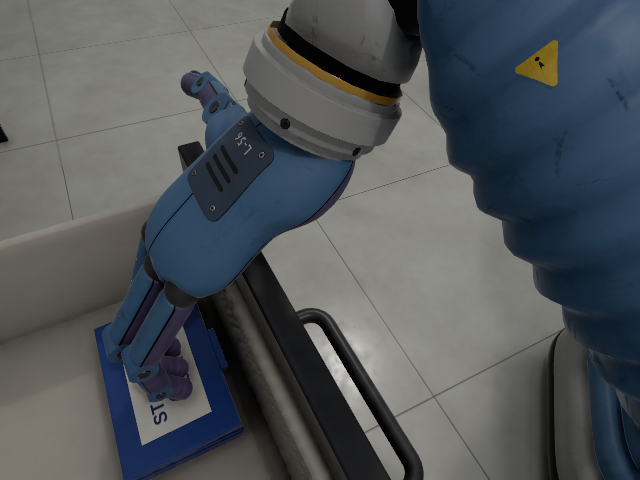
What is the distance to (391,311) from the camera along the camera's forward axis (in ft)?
3.529

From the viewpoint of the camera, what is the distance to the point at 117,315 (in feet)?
0.756

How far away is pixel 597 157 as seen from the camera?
0.120 meters

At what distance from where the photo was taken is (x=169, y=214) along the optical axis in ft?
0.666

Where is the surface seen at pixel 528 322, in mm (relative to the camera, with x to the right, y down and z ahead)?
(496, 196, 1075)

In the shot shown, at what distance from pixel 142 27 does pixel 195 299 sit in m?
2.130

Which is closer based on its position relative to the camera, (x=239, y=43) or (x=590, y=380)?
(x=590, y=380)

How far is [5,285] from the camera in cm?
29.5

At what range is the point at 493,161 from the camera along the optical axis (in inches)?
5.48

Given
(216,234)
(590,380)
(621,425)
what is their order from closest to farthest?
(216,234)
(621,425)
(590,380)

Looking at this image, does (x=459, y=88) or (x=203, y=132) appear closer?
(x=459, y=88)

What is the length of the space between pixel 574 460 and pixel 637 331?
0.779m

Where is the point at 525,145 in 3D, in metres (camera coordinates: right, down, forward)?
(0.059, -0.027, 0.129)

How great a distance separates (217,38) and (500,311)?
5.243 feet

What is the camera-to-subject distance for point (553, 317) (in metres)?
1.087

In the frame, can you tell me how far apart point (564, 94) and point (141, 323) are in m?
0.206

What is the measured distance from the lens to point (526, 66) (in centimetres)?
12.0

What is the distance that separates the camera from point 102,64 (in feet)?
5.742

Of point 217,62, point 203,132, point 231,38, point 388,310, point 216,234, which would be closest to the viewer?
point 216,234

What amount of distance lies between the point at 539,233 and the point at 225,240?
117 millimetres

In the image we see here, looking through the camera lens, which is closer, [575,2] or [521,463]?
[575,2]

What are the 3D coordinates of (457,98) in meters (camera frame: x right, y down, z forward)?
(0.041, -0.042, 0.134)

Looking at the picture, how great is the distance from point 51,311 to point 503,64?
0.337 meters
